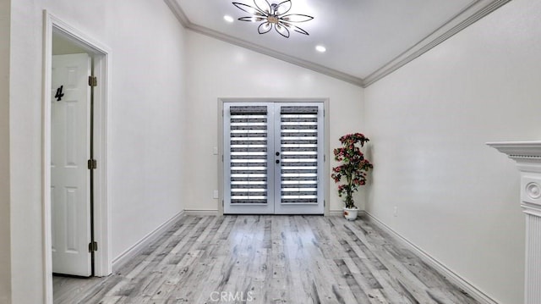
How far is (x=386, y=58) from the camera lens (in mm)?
3646

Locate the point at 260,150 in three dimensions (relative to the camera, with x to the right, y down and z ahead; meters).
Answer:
(-0.18, -0.03, 4.82)

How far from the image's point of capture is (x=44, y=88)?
1.80 m

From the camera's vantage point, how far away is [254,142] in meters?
4.82

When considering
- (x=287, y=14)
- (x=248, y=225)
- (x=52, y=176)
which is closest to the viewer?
(x=52, y=176)

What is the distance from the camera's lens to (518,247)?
1.78 m

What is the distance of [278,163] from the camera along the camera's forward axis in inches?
190

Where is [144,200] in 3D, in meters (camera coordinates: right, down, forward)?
(-1.55, 0.59, 3.25)

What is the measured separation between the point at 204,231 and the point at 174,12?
3.44 meters

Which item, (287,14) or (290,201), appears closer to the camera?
(287,14)

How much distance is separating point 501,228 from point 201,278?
8.16 feet

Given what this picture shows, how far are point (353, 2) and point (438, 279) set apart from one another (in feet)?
9.51

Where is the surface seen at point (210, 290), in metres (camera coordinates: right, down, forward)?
(-0.52, 1.20, 2.29)

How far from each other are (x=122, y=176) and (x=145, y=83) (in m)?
1.22

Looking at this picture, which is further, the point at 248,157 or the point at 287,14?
the point at 248,157

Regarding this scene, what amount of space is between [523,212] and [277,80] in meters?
3.89

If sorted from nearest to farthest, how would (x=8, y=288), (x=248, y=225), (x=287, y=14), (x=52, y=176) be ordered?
(x=8, y=288) → (x=52, y=176) → (x=287, y=14) → (x=248, y=225)

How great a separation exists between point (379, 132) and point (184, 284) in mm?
3421

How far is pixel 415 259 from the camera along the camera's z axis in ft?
9.52

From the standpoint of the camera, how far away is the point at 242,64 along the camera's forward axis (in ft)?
15.8

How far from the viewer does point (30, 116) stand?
1.72 meters

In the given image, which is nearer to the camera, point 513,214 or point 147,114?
point 513,214

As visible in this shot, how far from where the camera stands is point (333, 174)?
15.5 ft
